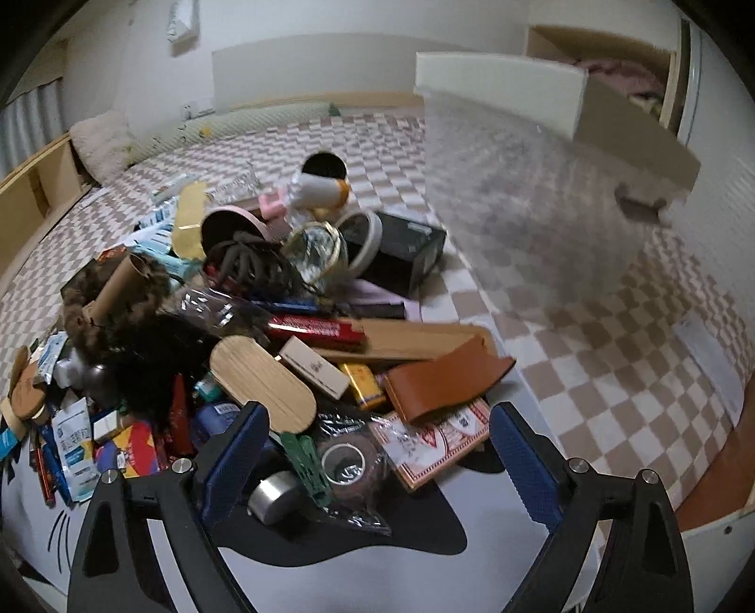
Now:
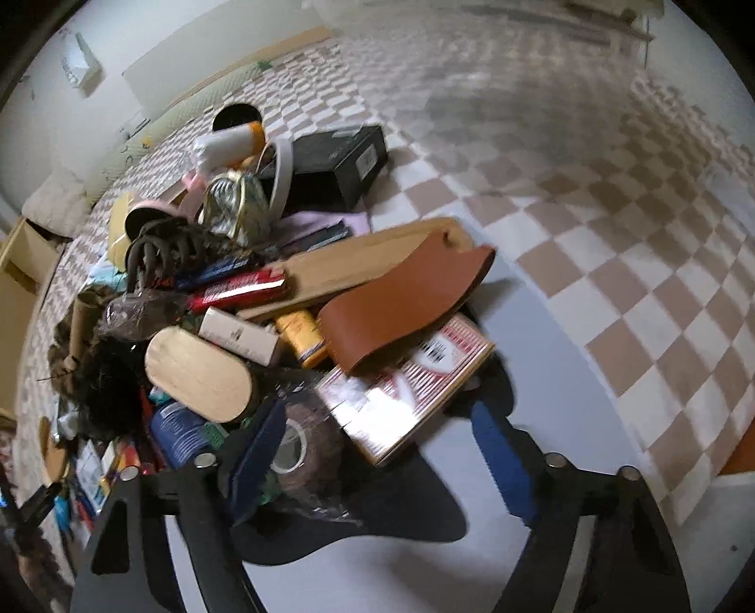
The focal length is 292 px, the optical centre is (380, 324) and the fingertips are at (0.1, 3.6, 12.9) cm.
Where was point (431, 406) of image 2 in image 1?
[455, 456]
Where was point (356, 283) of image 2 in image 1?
[416, 358]
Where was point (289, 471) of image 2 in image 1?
[345, 483]
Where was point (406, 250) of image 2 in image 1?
[453, 344]
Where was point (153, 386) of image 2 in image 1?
[204, 379]
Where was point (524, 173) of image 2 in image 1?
[539, 304]
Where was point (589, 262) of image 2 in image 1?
[570, 382]
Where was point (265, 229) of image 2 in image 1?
[340, 285]
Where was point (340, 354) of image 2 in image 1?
[404, 407]
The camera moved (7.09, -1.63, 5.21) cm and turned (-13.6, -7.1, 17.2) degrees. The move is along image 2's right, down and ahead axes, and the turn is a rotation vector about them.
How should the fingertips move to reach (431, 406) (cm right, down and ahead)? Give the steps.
Same point in image 1: (455, 456)
Lens distortion: too large to triangulate
Estimated depth ≈ 13.9 cm
Right of the camera ≈ 2.5 cm
Down from the camera ≈ 4.1 cm
From the fingertips = (right, down, depth) - fingertips = (2.5, 4.1, 13.9) - (0.1, 3.6, 12.9) = (2.4, 0.5, 1.0) cm
Between the fingers? maybe
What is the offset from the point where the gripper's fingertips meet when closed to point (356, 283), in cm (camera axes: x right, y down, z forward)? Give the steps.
Same point in image 1: (416, 358)
Lens distortion: small
Corrected for the turn = (416, 358) rotated by (13.6, 7.1, -17.2) degrees = (452, 271)
Disparity in x = 452 - 356 = 96 px
Pixels from centre = 452 - 380 = 72 px
Depth = (focal length · move right - pixels from centre · move ahead) / disparity = (292 · 7.09 - 72 · 5.21) / 96 = (2070.28 - 375.12) / 96 = 1695.16 / 96 = 17.7 cm
Right of the camera = (x - centre x) · depth / focal length = (356 - 380) · 17.7 / 292 = -1.5 cm
Down from the camera = (y - centre y) · depth / focal length = (283 - 324) · 17.7 / 292 = -2.5 cm
From the fingertips = (right, down, depth) - fingertips = (-1.5, -2.5, 17.7) - (0.1, 3.6, 12.9) = (-1.6, -6.1, 4.8) cm
Between the fingers? no
